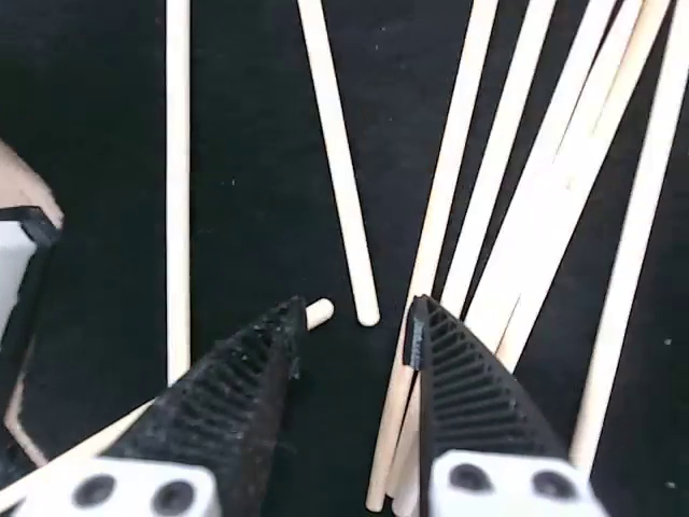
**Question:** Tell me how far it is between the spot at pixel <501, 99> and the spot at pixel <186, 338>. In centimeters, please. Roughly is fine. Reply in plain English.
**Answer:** My estimate is 10 centimeters.

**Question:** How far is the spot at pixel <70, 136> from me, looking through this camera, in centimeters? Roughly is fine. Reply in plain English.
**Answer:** The camera is 14 centimeters from the spot at pixel <70, 136>.

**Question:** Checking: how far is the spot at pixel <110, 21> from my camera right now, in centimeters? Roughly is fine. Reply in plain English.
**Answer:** 13 centimeters.

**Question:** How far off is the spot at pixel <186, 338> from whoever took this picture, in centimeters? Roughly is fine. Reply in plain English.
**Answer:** The spot at pixel <186, 338> sits about 14 centimeters away.

